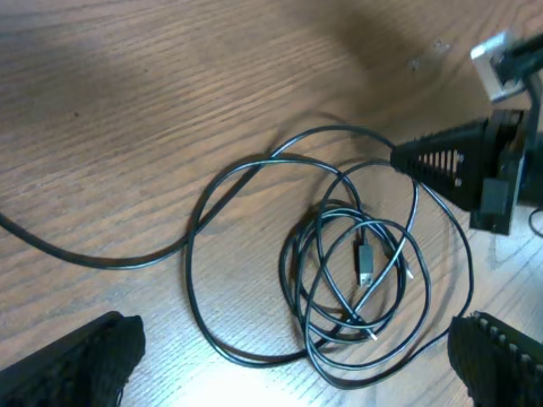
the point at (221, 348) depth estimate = 29.1 cm.
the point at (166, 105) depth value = 30.3 cm.
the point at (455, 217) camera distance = 41.3 cm.
